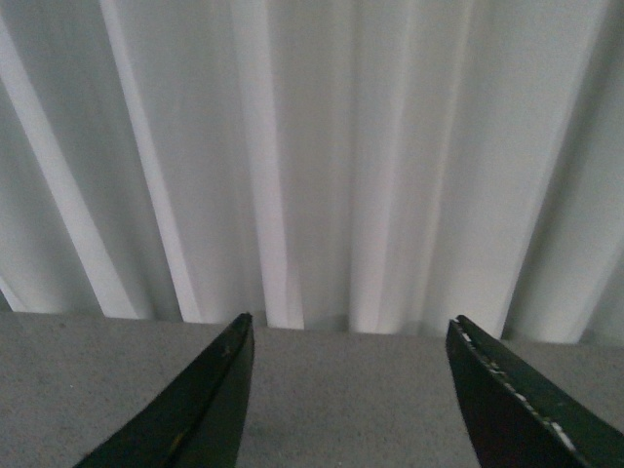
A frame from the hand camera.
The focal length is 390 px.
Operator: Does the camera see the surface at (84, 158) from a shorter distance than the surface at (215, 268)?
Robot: yes
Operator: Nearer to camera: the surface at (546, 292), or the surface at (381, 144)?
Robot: the surface at (381, 144)
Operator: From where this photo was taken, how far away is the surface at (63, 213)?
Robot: 55.2 centimetres
